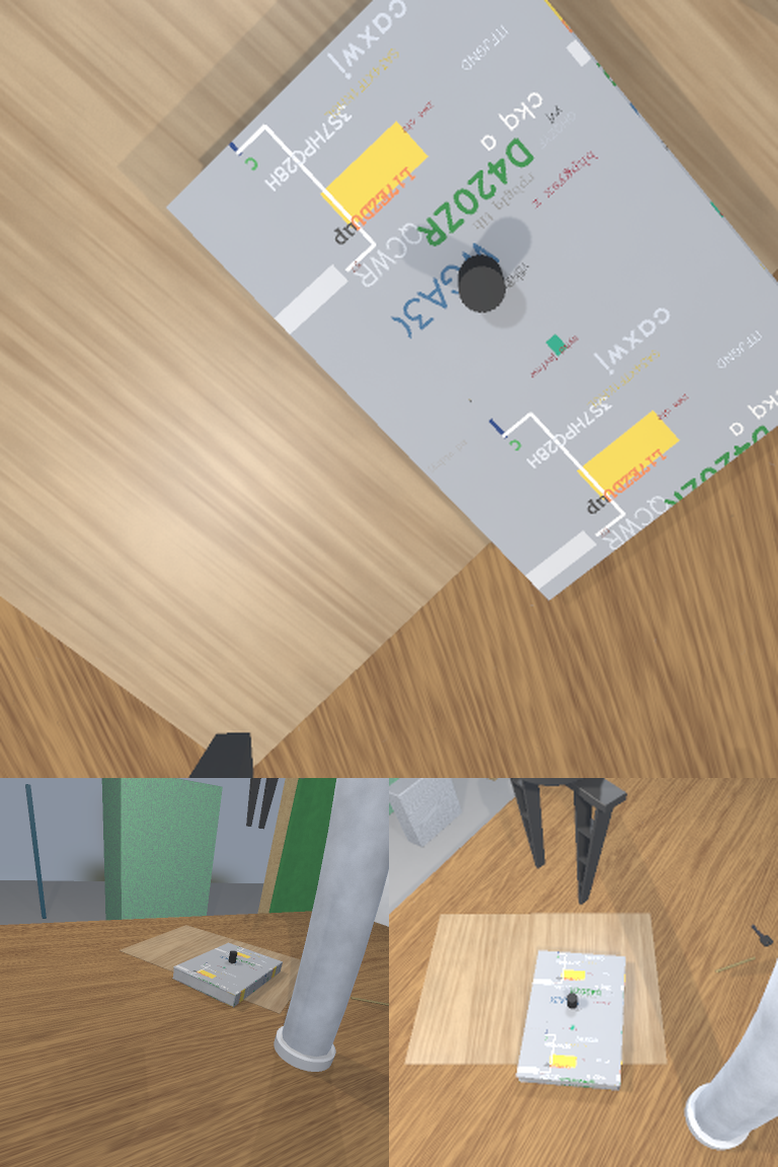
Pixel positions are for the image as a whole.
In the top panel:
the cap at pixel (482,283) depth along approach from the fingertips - 10.0 inches
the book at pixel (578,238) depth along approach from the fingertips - 11.0 inches
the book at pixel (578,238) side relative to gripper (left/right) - right
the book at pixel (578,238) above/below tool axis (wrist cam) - 0.6 inches up
